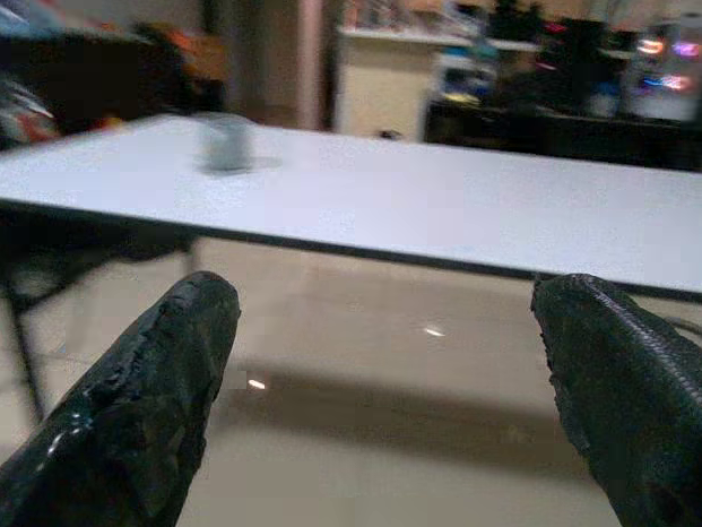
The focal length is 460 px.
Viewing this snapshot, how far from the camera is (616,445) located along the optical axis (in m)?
0.07

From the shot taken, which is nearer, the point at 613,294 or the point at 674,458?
the point at 674,458

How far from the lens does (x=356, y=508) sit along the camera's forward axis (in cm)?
88.6

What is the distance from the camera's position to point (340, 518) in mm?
867

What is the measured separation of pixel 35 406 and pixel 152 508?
2.917ft

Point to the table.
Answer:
(444,205)

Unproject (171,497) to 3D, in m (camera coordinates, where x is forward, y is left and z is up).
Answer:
(0.070, 0.028, -0.036)

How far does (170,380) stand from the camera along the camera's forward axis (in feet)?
0.23

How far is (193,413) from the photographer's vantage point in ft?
0.25

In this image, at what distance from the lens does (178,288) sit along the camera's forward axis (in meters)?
0.09

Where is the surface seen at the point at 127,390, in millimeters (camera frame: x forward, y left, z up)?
(63, 31, -17)

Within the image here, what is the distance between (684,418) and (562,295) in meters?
0.03

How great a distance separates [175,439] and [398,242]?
0.44 meters

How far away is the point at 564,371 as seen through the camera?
0.09m

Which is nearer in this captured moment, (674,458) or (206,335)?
(674,458)

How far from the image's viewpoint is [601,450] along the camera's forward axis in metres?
0.08

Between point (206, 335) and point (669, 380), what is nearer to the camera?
point (669, 380)

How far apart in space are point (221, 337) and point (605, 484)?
0.243 ft
